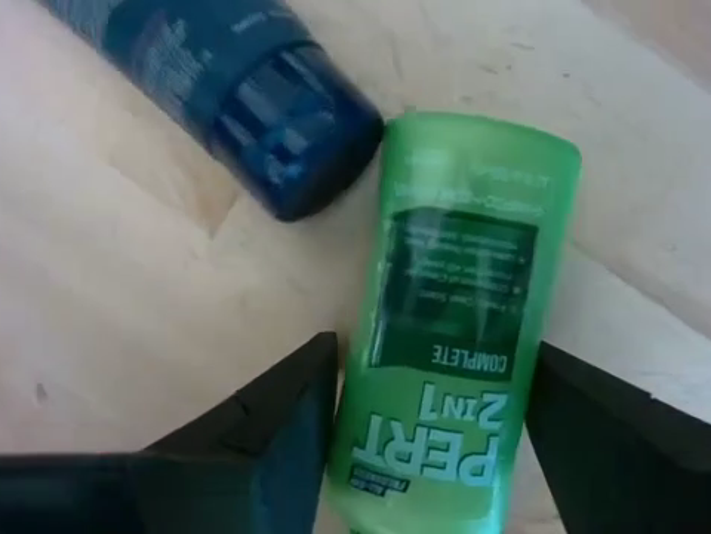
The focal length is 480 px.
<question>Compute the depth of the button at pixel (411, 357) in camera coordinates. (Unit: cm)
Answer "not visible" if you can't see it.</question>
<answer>not visible</answer>
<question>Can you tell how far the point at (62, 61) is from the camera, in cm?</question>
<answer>Estimated at 13.1 cm.</answer>
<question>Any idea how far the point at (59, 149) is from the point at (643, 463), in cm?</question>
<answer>They're about 14.8 cm apart.</answer>
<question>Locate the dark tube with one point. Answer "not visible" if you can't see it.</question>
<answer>(240, 82)</answer>
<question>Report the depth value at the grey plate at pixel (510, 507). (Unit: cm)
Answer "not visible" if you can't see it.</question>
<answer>not visible</answer>
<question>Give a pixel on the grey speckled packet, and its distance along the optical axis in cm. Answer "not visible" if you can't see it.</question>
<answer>not visible</answer>
